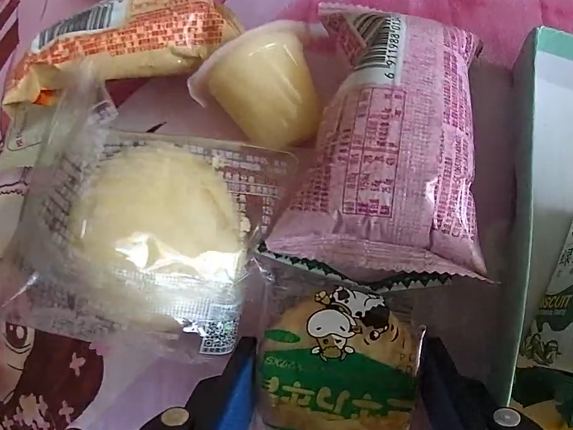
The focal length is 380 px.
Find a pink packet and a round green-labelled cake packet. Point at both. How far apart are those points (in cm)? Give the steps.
Pink packet: pixel (391, 159), depth ≈ 9.3 cm
Round green-labelled cake packet: pixel (340, 378), depth ≈ 10.0 cm
Offset across the image ≈ 6.0 cm
Depth offset = 10.0 - 9.3 = 0.7 cm
Distance = sqrt(offset across the image^2 + depth offset^2) = sqrt(6.0^2 + 0.7^2) = 6.0 cm
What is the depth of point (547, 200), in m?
0.125
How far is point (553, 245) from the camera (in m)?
0.122
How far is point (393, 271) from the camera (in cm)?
11.5
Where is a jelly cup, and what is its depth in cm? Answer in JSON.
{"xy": [263, 86], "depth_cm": 11.3}
